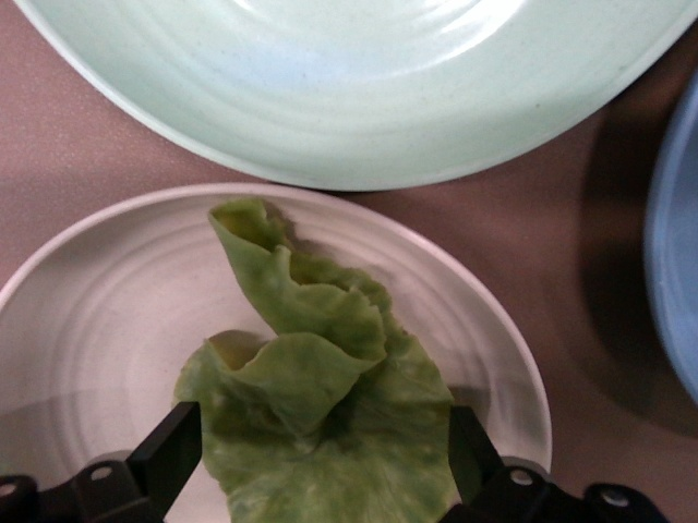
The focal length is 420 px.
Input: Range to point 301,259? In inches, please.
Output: 5.4 inches
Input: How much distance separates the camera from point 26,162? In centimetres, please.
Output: 14.1 centimetres
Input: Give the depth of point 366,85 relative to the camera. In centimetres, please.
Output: 12.5 centimetres
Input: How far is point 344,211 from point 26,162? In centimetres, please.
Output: 11.2 centimetres
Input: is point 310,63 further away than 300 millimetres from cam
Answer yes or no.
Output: no
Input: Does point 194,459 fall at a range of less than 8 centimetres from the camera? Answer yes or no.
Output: no
